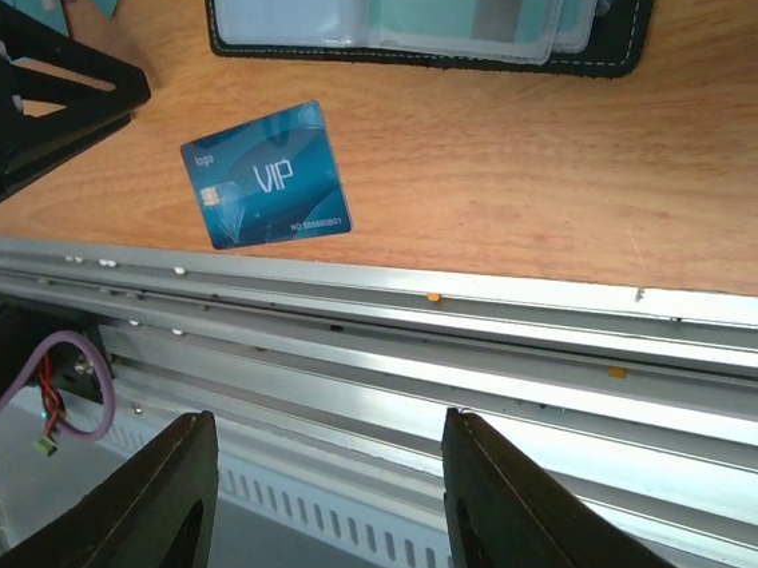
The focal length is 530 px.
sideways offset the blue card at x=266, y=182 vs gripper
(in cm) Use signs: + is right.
-2.8
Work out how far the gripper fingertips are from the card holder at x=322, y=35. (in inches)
5.3
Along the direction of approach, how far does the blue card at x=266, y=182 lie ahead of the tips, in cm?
14.9
